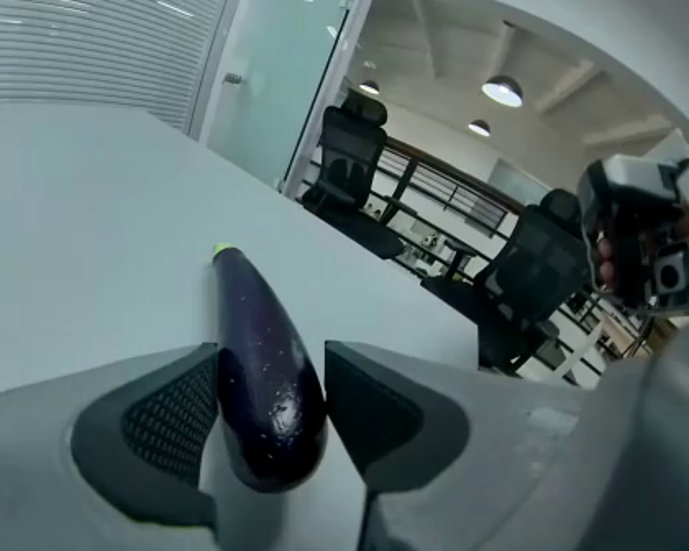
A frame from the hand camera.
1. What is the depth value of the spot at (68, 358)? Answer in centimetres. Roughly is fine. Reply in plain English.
Its depth is about 9cm.
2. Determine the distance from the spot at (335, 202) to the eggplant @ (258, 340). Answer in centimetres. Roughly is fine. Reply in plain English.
Close to 126cm.
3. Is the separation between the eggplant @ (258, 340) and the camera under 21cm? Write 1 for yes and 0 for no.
1
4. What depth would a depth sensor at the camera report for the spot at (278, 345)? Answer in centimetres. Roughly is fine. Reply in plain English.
The depth is 11cm.
